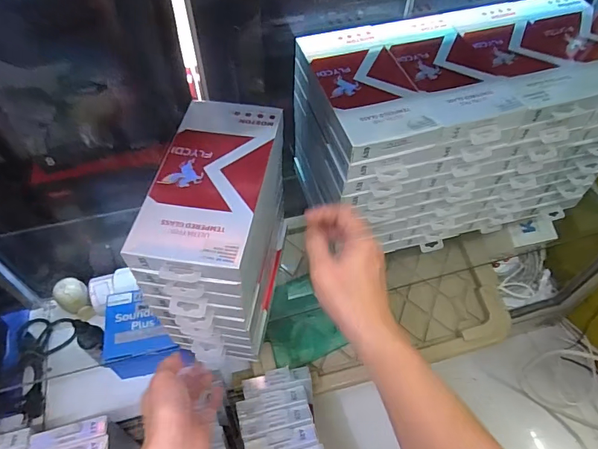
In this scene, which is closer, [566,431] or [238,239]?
[238,239]

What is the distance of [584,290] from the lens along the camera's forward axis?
75.5cm

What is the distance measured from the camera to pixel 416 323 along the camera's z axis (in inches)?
29.94

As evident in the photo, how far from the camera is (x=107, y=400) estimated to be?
0.764 meters

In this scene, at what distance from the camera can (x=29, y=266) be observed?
0.840m

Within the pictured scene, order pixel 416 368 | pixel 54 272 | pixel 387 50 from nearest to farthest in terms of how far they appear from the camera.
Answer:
pixel 416 368, pixel 387 50, pixel 54 272

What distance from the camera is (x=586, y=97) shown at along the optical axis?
475mm

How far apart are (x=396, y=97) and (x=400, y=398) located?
31.4cm

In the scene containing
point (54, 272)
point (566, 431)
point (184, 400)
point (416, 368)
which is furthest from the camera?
point (54, 272)

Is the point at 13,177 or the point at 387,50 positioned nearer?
the point at 387,50

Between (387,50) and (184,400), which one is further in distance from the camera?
(387,50)

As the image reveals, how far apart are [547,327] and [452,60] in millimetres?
617

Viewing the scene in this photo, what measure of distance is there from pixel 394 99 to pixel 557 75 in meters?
0.195

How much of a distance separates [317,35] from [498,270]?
0.602 meters

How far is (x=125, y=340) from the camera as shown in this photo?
69.6 cm

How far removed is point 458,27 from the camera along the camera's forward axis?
55.8 centimetres

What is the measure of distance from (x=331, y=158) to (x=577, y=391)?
698mm

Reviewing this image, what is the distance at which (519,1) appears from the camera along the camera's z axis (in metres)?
0.596

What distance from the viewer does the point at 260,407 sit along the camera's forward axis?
60.8cm

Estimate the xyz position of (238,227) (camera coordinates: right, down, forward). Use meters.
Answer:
(-0.053, 0.003, 0.366)

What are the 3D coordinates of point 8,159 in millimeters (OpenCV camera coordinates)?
(-599, -132, 879)

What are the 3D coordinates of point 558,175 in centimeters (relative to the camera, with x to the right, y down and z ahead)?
(36.5, -6.8, 60.0)

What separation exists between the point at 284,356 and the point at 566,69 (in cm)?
57.2
